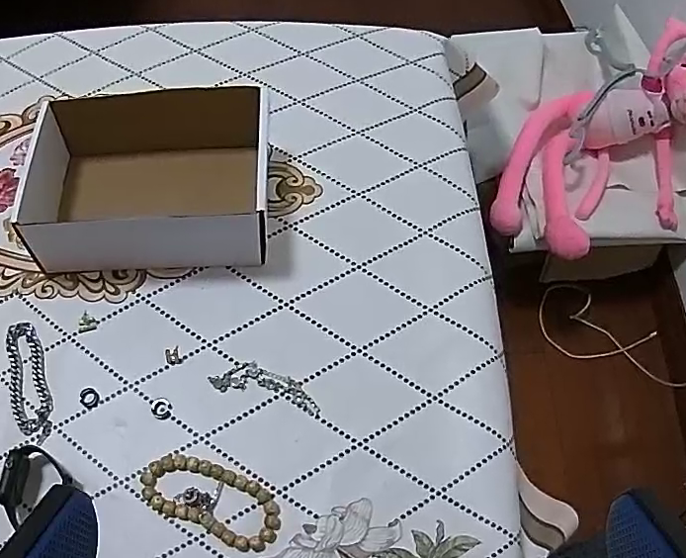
i need the depth for pixel (225, 358)
Answer in centimetres. Format: JSON
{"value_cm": 42.3}
am i right that pixel (645, 464) is further from camera than pixel (146, 369)
Format: JSON
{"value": true}
Could you figure out which of pixel (89, 545) and pixel (397, 436) is farther away? Format: JSON
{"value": "pixel (397, 436)"}
Pixel (327, 264) — depth in centimetres? Format: JSON
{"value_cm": 46.6}
How far does the camera sit from pixel (269, 388) in centimetres? Format: JSON
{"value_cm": 41.5}
Taking depth into account, what's the distance between pixel (645, 464) and pixel (146, 369) in centimetres? Format: JSON
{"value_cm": 80.2}
